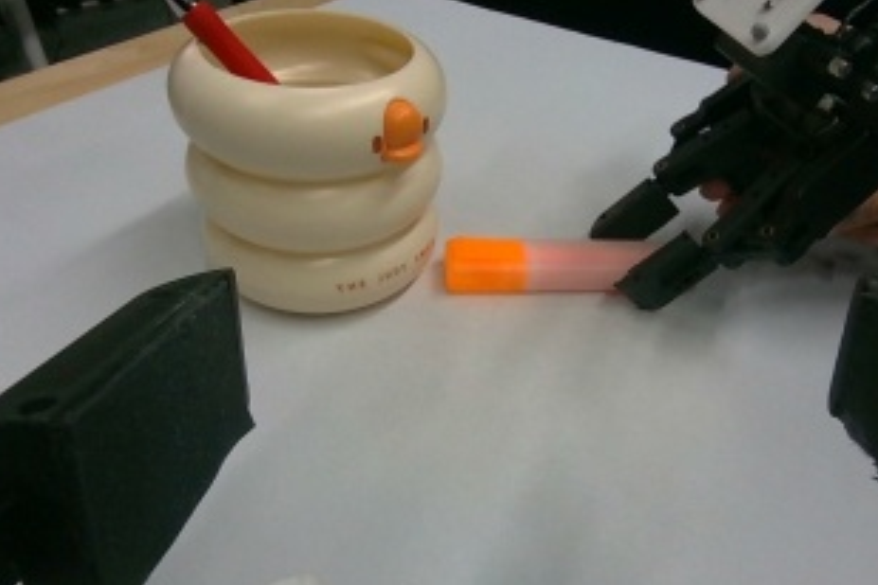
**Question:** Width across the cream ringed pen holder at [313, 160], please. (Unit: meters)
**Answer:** approx. 0.10m

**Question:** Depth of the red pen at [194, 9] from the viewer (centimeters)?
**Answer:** approx. 22cm

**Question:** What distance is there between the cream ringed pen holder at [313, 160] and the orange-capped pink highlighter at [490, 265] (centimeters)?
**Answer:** approx. 10cm

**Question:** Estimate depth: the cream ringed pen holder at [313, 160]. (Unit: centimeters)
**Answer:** approx. 21cm

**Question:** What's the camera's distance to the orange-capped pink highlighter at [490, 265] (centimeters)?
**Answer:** approx. 28cm

